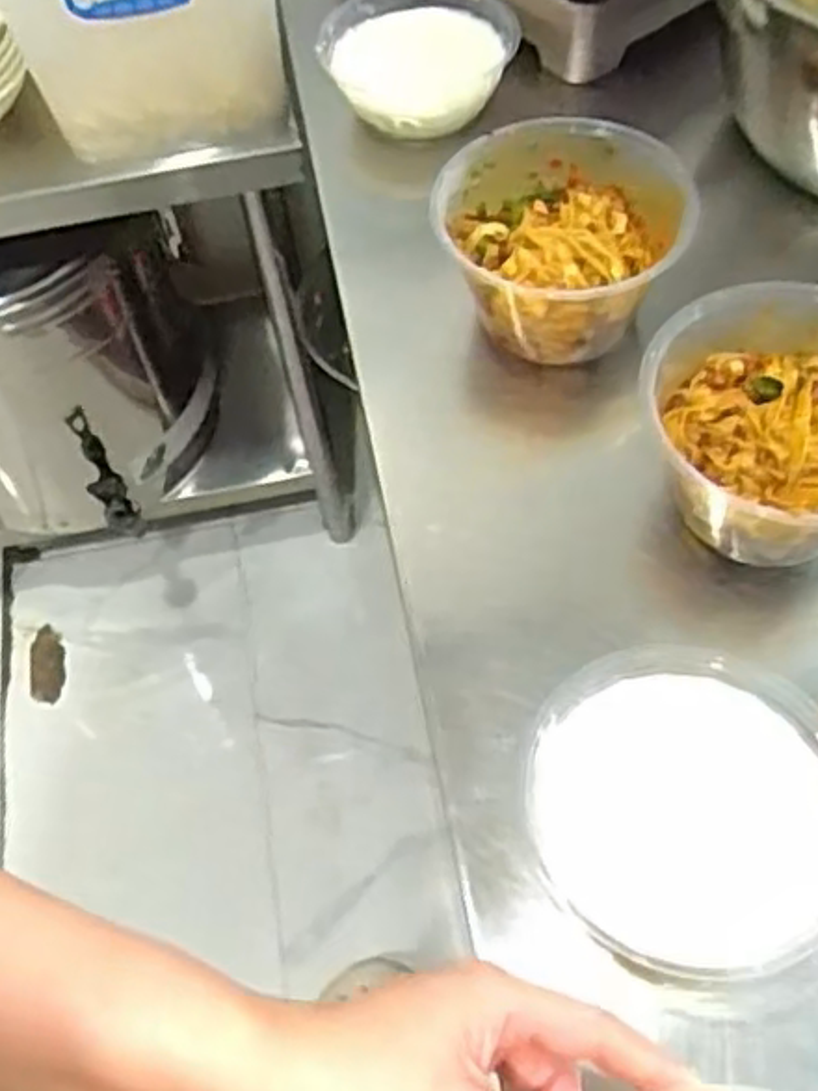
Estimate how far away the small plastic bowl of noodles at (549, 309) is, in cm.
63.6
